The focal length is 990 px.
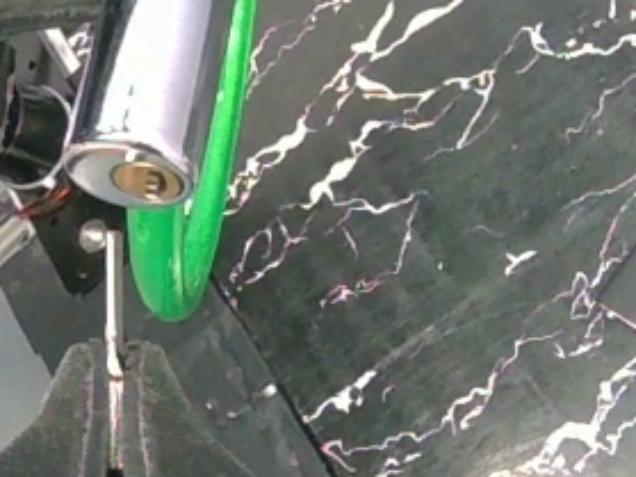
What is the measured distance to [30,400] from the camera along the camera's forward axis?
0.583 metres

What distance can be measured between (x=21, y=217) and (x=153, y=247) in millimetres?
421

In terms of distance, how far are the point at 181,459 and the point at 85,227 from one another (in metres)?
0.498

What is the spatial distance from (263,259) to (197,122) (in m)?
0.387

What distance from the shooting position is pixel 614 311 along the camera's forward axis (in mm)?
448

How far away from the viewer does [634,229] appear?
1.533 feet

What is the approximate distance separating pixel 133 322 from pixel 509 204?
0.219 metres

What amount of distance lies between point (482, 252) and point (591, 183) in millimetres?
57

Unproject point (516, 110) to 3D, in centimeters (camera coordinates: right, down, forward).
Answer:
(9.1, -6.1, 49.6)

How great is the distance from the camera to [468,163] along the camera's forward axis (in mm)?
501

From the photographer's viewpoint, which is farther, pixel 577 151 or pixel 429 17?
pixel 429 17

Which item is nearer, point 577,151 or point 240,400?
point 577,151

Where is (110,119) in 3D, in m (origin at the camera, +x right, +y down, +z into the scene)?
(-0.031, -0.018, 0.144)

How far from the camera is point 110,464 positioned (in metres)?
0.095

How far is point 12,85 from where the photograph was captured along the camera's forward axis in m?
0.508

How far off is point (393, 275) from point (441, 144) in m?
0.068

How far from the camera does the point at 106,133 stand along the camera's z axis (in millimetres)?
144

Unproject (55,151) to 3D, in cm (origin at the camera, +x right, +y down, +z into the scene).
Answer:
(-15.6, -5.2, 57.3)

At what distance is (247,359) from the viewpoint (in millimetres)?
534

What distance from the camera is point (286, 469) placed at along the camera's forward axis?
51.6 cm
